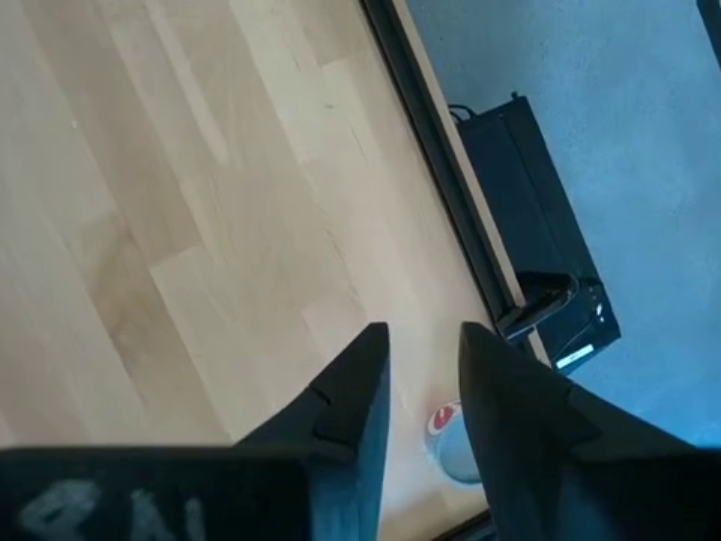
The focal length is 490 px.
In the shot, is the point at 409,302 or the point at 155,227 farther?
the point at 409,302

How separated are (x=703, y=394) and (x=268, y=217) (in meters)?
1.59

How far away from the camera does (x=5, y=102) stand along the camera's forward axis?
36.2 centimetres

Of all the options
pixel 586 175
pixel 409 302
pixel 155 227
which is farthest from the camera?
pixel 586 175

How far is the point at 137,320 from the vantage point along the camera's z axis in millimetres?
382

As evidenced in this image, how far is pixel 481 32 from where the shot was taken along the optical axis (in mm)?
1281

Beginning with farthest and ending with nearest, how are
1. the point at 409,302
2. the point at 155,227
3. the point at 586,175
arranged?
the point at 586,175, the point at 409,302, the point at 155,227

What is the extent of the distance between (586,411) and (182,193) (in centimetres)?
37.1

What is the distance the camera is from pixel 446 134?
0.40 m

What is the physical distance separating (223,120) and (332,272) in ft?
0.49

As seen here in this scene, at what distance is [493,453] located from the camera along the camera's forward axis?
0.08 m

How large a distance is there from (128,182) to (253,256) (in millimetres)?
110

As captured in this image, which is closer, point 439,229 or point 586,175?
point 439,229

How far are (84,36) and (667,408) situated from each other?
1659 mm

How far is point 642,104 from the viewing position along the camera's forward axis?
137.1cm

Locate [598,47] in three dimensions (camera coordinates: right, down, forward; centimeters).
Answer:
(67.5, -63.2, 134.1)

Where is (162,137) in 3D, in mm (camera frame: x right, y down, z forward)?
(-154, -104, 380)

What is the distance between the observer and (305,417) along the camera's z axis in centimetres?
6.4

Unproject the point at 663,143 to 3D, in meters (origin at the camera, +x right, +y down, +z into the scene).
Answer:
(0.889, -0.373, 1.387)

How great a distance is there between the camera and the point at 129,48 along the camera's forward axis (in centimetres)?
37.4

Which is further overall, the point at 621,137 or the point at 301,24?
the point at 621,137

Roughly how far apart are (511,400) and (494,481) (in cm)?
1.9

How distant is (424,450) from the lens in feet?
1.38
